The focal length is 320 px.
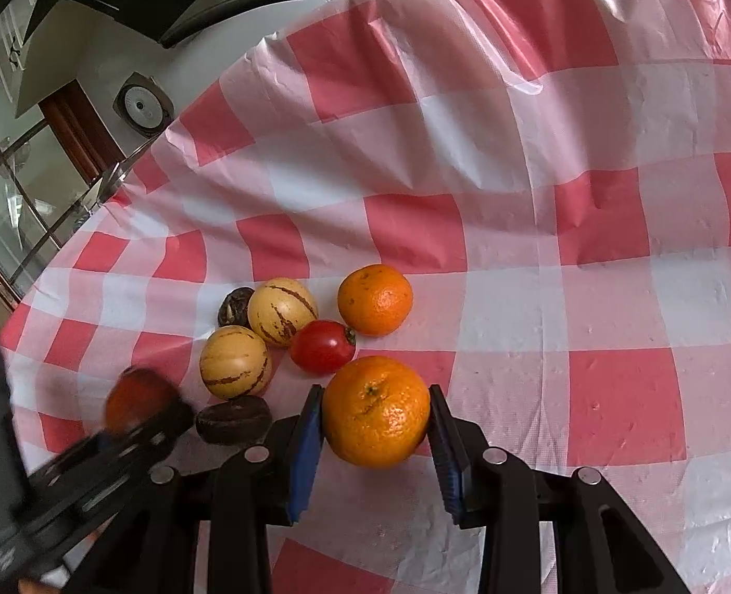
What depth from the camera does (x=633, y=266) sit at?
128 millimetres

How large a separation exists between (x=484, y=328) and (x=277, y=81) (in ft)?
0.56

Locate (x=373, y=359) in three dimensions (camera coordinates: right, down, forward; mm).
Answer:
(3, 21, 107)

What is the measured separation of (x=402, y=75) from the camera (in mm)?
118

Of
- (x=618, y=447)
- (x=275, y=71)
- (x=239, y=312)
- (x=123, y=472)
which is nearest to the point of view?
(x=618, y=447)

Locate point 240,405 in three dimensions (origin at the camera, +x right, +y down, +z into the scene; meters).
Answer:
(-0.067, 0.057, 0.156)

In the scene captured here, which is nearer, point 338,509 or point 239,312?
point 338,509

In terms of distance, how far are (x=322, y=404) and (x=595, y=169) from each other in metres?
0.17

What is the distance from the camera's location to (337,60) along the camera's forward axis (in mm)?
123

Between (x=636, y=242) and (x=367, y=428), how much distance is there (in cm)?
16.6

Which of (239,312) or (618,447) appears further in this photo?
(239,312)

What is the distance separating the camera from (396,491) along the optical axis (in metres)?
0.12

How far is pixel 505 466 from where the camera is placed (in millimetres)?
66

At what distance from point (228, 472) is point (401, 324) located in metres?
0.12

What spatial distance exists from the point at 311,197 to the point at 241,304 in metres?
0.10

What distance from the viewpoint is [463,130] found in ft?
0.42

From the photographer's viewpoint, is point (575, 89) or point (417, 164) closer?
point (575, 89)

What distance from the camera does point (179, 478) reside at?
61 millimetres

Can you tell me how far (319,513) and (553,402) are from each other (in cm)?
11.4

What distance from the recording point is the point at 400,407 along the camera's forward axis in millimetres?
92

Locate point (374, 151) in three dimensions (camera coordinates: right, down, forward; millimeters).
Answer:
(4, -77, 157)

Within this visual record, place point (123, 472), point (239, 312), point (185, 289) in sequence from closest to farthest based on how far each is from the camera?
point (123, 472) < point (239, 312) < point (185, 289)

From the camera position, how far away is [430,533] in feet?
0.32
